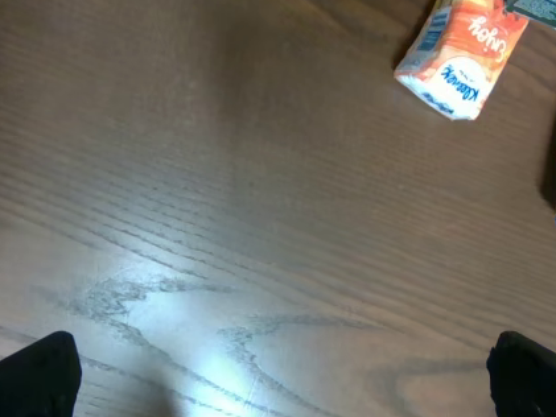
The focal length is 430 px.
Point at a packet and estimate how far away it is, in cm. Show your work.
Location: (452, 65)
Opposite edges: (425, 22), (503, 67)
Size in pixels = sqrt((503 - 425)**2 + (67 - 22)**2) = 90 px
Real size ~ 5.3 cm
Distance = focal length * real size / size in pixels = 430 * 5.3 / 90 = 25.3 cm
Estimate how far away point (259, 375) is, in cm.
29.9
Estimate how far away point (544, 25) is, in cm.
28.3
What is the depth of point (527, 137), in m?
0.295
